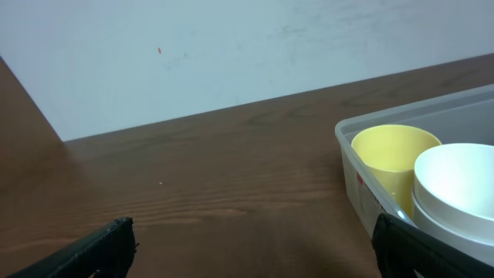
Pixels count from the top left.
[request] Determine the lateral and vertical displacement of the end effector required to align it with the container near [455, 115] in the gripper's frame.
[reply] 22.7 cm right / 2.4 cm down
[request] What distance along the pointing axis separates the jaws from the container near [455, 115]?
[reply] 18.6 cm
